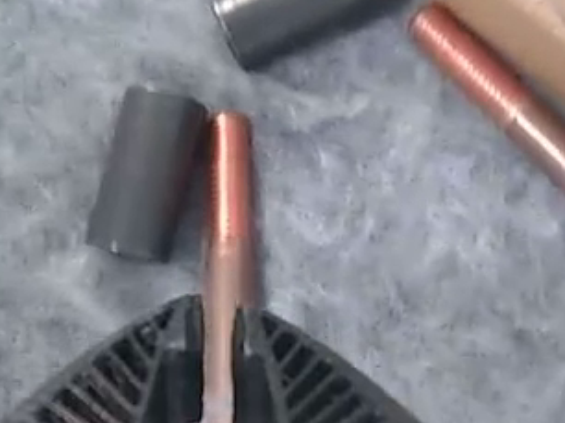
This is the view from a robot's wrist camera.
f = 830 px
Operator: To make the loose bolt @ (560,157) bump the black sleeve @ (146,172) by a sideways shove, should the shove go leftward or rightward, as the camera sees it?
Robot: leftward
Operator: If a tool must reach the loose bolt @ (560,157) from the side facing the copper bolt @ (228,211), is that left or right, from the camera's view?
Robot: left
